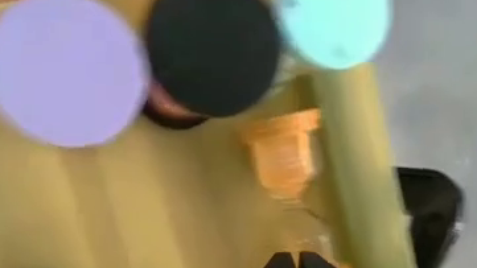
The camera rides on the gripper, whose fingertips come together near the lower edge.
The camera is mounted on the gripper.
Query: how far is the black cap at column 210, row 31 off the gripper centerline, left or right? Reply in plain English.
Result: To be in line with the black cap at column 210, row 31, the fingertips should slide 27 mm left.
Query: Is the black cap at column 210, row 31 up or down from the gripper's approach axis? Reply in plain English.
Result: In the gripper's frame, the vertical direction toward the black cap at column 210, row 31 is up.
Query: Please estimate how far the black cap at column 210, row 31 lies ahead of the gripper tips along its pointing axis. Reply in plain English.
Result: Along the tool axis, the black cap at column 210, row 31 sits beyond the tool tip by 47 mm.
